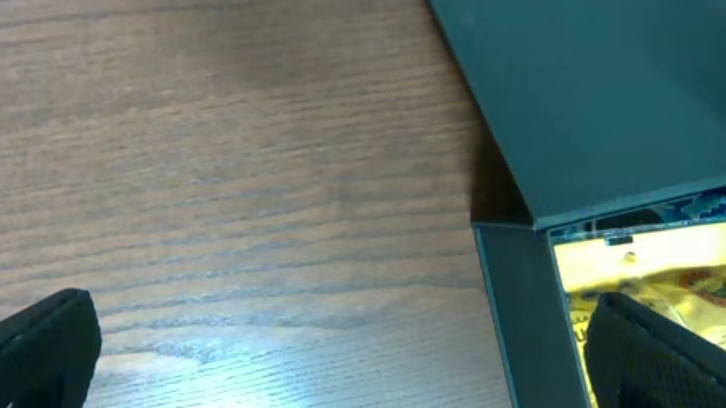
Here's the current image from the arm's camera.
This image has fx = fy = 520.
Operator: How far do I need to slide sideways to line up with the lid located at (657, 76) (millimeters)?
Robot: 161 millimeters right
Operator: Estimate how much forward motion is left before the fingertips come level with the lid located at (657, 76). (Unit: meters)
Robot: 0.176 meters
